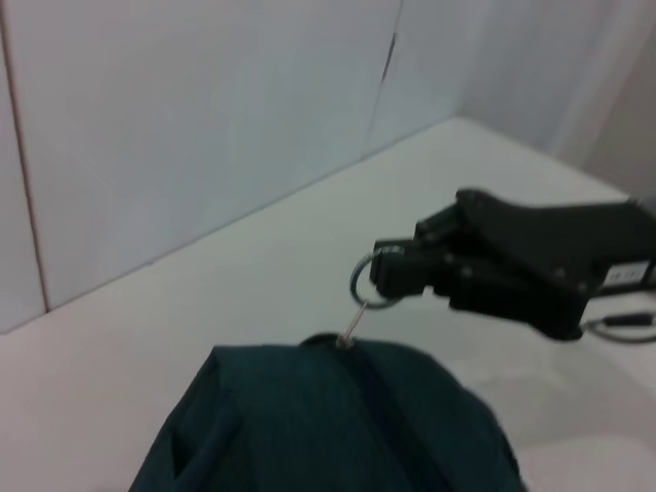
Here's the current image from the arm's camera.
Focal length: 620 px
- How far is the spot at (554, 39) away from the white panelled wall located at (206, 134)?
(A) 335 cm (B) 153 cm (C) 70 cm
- C
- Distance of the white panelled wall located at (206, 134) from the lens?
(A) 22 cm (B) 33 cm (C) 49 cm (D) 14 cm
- C
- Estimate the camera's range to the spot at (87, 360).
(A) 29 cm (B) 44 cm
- B
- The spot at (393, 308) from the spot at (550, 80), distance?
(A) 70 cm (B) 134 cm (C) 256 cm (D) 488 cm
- A
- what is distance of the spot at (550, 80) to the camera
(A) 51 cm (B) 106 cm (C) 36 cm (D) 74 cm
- B
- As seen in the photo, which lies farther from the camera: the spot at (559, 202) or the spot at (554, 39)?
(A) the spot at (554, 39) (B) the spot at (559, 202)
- A
